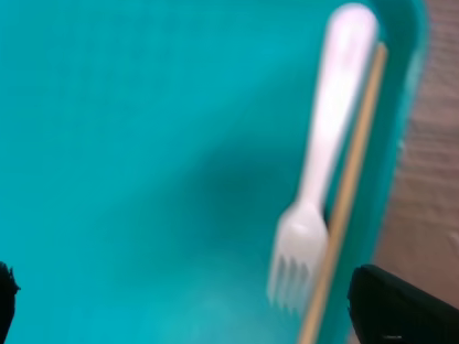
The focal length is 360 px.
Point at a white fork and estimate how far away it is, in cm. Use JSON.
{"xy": [352, 27], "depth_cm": 17.6}
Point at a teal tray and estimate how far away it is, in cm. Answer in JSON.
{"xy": [131, 60], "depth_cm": 23.0}
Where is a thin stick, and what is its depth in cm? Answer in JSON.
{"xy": [356, 151], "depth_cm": 18.7}
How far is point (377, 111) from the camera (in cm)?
18.0
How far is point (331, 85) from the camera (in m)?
0.182
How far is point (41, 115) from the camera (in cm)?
25.9
